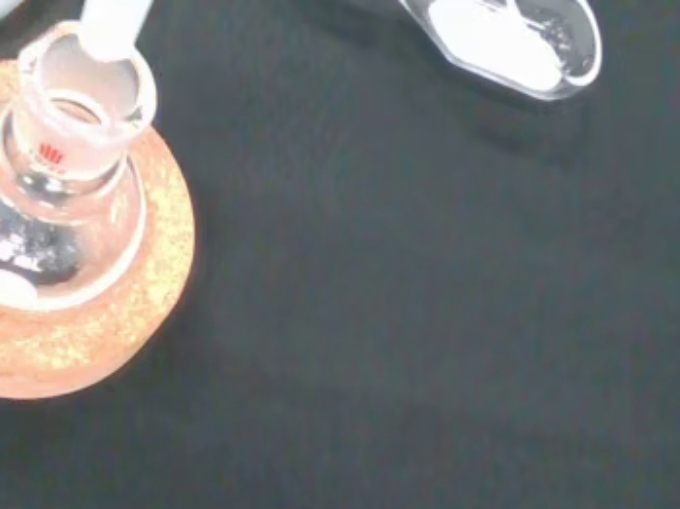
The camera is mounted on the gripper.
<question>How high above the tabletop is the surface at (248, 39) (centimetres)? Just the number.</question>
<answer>0.0</answer>
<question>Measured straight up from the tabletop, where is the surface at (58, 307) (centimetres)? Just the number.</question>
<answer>3.1</answer>
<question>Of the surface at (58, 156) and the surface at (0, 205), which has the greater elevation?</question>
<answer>surface at (58, 156)</answer>
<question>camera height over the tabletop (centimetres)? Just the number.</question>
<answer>30.5</answer>
